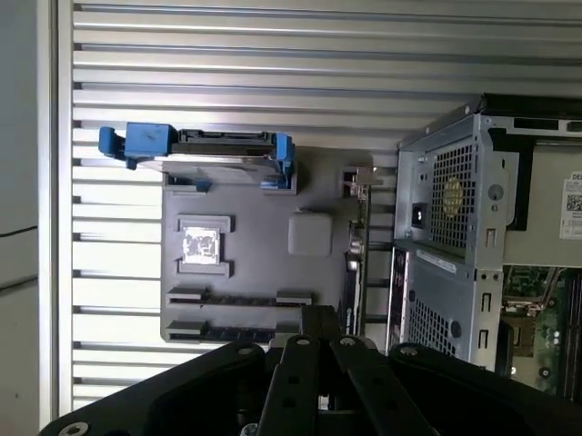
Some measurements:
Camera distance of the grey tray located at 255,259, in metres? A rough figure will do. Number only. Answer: 0.37
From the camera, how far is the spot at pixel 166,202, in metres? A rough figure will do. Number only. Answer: 0.37
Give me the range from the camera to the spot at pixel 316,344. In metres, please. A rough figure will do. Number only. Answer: 0.11
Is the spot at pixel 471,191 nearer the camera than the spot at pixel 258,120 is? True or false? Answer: True
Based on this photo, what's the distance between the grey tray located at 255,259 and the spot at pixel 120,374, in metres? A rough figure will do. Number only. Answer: 0.20
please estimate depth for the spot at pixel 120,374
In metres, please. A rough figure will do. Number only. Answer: 0.39
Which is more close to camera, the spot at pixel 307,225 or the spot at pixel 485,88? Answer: spot at pixel 307,225
